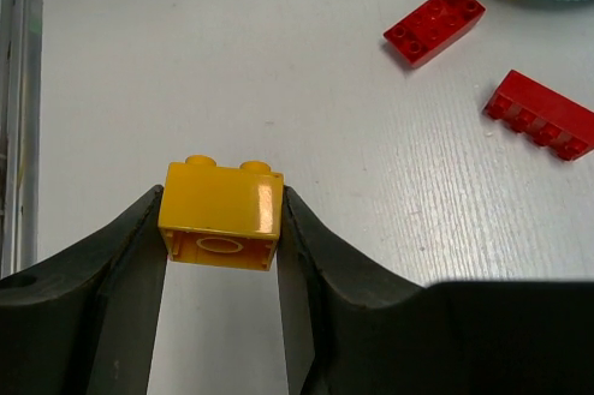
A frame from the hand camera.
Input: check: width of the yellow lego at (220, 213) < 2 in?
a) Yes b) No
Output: a)
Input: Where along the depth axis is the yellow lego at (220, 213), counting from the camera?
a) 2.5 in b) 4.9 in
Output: b)
